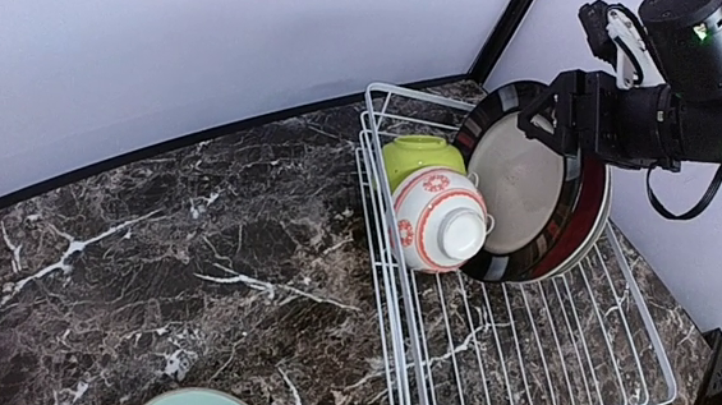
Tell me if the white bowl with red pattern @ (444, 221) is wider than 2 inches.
yes

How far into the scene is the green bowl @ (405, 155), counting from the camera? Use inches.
17.7 inches

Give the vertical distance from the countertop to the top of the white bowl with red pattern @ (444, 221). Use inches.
5.0 inches

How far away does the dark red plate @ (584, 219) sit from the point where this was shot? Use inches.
14.3 inches

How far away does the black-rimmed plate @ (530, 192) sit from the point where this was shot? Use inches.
16.7 inches

